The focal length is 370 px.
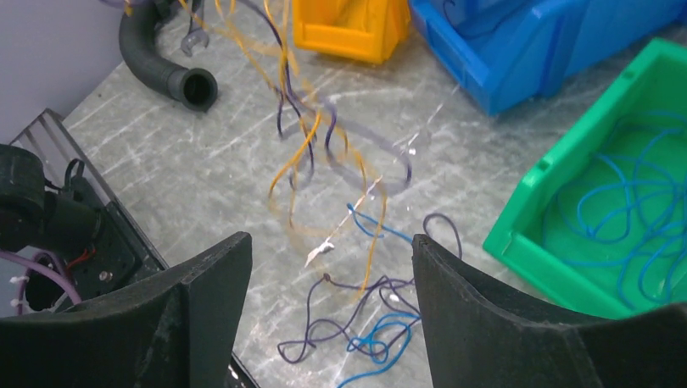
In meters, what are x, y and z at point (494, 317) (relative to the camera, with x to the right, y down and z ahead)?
(0.028, 0.023, 0.067)

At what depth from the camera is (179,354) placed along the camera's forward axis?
0.278 ft

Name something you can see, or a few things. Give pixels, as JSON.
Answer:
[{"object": "green bin", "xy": [529, 230]}]

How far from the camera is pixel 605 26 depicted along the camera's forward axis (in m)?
0.293

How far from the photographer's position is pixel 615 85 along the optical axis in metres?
0.247

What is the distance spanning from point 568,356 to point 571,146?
0.232 m

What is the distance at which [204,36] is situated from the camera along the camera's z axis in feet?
1.827

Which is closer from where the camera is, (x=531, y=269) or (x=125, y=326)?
(x=125, y=326)

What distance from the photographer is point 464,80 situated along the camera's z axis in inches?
13.21

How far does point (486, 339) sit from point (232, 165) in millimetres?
400

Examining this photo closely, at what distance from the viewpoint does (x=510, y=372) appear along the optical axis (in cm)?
6.0

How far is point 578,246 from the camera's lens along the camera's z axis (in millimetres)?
283

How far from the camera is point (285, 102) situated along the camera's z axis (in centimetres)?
44.8

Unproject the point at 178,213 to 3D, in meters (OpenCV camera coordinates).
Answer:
(-0.192, 0.023, 0.427)

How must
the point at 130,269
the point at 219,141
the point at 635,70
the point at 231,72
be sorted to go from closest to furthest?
1. the point at 635,70
2. the point at 130,269
3. the point at 219,141
4. the point at 231,72

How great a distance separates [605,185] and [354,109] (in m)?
0.246

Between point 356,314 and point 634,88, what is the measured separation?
271 mm

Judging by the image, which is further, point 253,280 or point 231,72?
point 231,72
